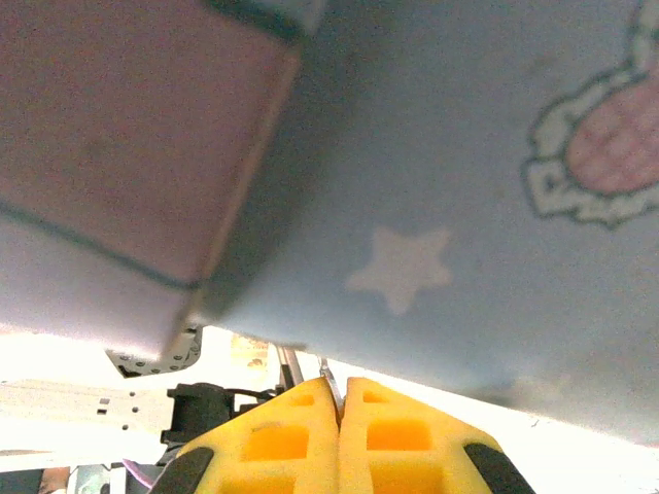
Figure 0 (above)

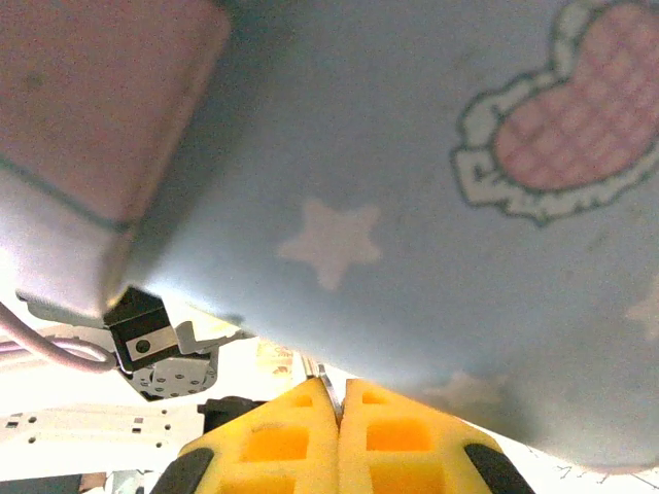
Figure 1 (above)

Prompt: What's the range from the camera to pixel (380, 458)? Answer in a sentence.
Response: In camera coordinates, pixel (380, 458) has a depth of 2.4in.

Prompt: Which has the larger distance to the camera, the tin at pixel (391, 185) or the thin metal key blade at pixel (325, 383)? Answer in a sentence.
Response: Looking at the tin at pixel (391, 185) and the thin metal key blade at pixel (325, 383), the one further back is the thin metal key blade.

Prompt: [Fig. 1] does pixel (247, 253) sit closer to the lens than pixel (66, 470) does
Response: yes

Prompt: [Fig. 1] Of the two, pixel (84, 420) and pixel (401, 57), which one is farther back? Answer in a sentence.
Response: Of pixel (84, 420) and pixel (401, 57), the camera is farther from pixel (84, 420).

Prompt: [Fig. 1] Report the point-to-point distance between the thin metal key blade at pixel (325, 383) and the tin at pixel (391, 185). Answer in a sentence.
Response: The real-world distance between the thin metal key blade at pixel (325, 383) and the tin at pixel (391, 185) is approximately 2.1in.

